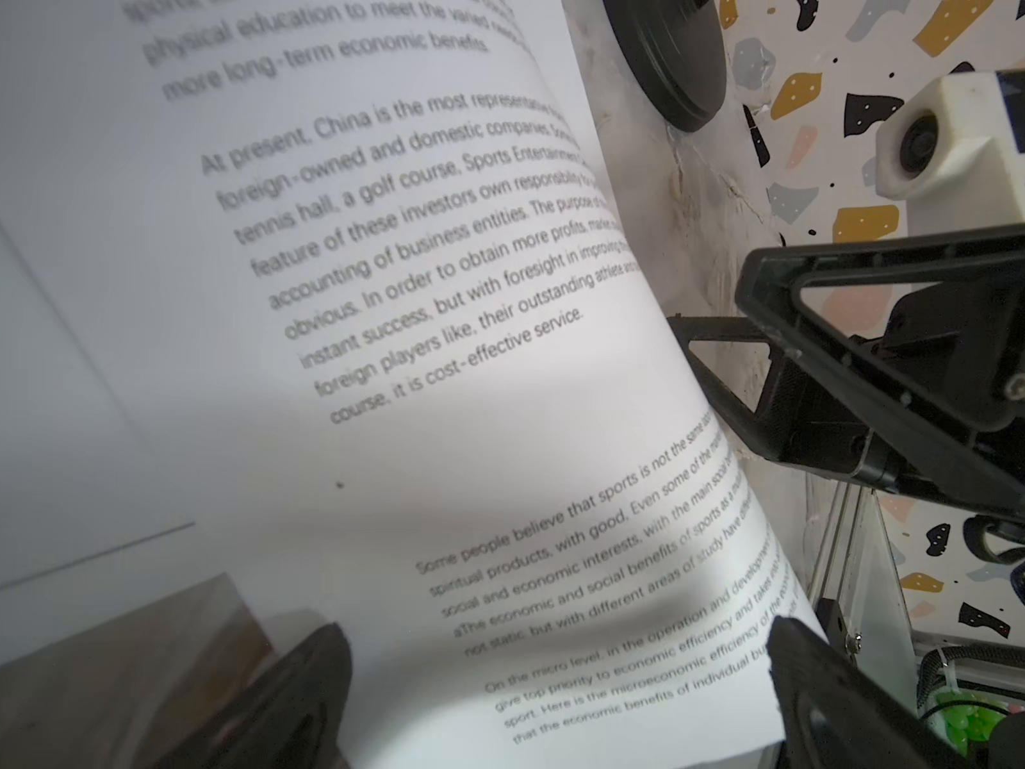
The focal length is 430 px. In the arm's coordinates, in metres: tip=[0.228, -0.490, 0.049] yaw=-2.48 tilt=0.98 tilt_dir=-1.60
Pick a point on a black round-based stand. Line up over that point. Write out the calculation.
Black round-based stand: pixel (669, 36)
Going straight down, the gripper lands at: (513, 641)
Gap right in the picture ≈ 0.093 m
Gap up in the picture ≈ 0.251 m
Picture right, in the arm's axes = (cos(yaw), sin(yaw)) = (cos(-2.48), sin(-2.48)) = (-0.789, -0.614)
Picture up, in the arm's axes = (-sin(yaw), cos(yaw)) = (0.614, -0.789)
Move = gap right × picture right + gap up × picture up = 0.093 × (-0.789, -0.614) + 0.251 × (0.614, -0.789) = (0.081, -0.255) m
Goal = tip + move = (0.228, -0.490) + (0.081, -0.255) = (0.309, -0.745) m
Length of the move = √(0.081² + (-0.255)²) = 0.268 m
Already lined up (within 0.02 m)? 0.268 ≥ 0.02, so no
